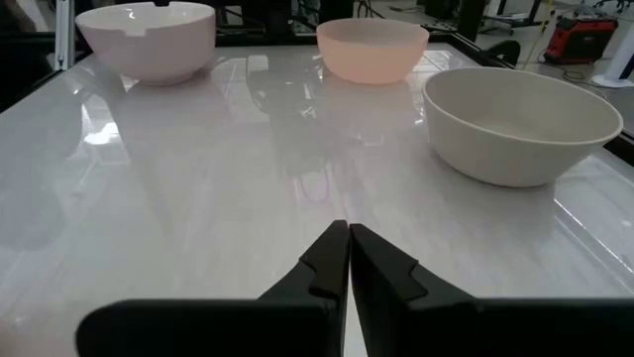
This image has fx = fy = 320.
(1) Guess how far point column 186, row 226 is from the lens. No need to be exact. Don't use digits.
Solution: Twenty-six centimetres.
(2) Is point column 235, row 225 nearer to the point the photo was taken from than point column 614, row 152?
Solution: Yes.
(3) Distance between point column 150, row 116 and point column 186, row 226 please
No need to be exact. Don't use digits.
Solution: Twenty-three centimetres.
(4) What's the range from the camera to point column 150, row 116? No need to be exact. Don't use digits.
Solution: Forty-two centimetres.
(5) Tell me the distance from the viewpoint to point column 614, row 140. No need to be exact. Don't use digits.
Solution: Thirty-six centimetres.
(6) Range to point column 51, row 194? No need to be exact. Don't use digits.
Solution: Twenty-nine centimetres.
